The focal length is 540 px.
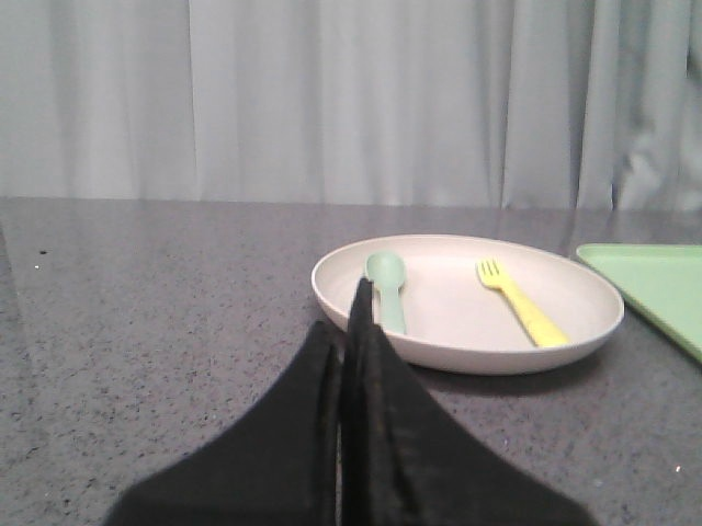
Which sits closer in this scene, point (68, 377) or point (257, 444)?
point (257, 444)

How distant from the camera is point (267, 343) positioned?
36.9cm

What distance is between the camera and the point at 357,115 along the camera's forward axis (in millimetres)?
749

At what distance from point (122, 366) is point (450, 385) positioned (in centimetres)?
20.2

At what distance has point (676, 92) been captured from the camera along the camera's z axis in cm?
74.2

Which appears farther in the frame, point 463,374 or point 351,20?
point 351,20

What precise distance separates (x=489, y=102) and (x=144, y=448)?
0.637 meters

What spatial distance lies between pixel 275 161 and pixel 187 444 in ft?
1.780

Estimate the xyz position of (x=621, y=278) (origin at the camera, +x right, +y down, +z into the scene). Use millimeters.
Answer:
(251, 37, 505)

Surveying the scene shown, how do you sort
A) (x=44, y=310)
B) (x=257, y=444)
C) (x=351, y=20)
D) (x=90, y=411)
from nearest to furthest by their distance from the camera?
(x=257, y=444)
(x=90, y=411)
(x=44, y=310)
(x=351, y=20)

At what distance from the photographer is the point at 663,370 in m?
0.347

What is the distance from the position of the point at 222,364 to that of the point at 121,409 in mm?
66

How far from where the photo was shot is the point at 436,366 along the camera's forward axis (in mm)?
319

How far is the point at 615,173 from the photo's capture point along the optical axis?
30.91 inches

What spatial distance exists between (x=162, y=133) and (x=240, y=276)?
0.356 metres

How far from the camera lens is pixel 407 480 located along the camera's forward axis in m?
0.064

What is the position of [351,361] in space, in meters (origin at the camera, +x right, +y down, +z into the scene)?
(0.000, 0.026, 0.116)

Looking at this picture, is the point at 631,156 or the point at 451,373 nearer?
the point at 451,373

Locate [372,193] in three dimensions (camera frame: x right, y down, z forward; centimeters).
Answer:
(3.0, -6.6, 78.2)

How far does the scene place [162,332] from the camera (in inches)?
15.01

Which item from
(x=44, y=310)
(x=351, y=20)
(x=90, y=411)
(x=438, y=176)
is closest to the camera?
(x=90, y=411)

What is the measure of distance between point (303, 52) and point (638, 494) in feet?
2.086

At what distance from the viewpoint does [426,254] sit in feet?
1.665
